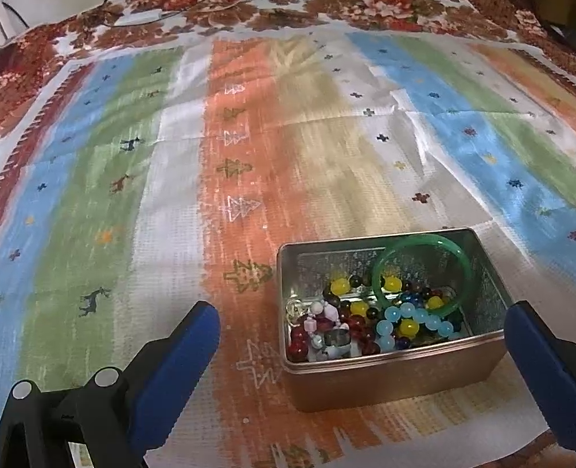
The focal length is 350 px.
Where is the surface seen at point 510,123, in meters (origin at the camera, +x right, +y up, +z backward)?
(0.363, 0.182, -0.477)

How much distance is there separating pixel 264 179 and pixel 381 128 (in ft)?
0.600

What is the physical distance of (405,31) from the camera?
30.65 inches

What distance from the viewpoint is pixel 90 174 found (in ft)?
1.315

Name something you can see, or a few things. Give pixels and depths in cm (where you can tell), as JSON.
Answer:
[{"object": "floral blanket", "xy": [355, 2], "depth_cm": 87.0}, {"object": "striped mat", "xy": [298, 151], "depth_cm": 41.8}, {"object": "open metal tin", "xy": [396, 372], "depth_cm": 18.0}, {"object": "green bangle", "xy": [423, 269]}]

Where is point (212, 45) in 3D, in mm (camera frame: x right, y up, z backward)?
(-181, 399, -676)

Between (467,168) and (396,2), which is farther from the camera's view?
(396,2)

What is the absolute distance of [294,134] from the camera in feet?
1.453

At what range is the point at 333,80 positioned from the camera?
55.6cm

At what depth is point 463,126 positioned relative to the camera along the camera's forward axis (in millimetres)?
459

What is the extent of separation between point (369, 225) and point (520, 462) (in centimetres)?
24.8

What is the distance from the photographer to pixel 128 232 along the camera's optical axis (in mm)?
330

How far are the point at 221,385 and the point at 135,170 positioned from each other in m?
0.283

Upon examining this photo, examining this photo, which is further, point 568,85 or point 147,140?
point 568,85

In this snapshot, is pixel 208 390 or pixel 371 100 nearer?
pixel 208 390

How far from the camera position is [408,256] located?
247 mm

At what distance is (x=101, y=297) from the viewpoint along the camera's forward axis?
277 millimetres

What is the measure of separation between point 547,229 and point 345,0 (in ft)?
2.952
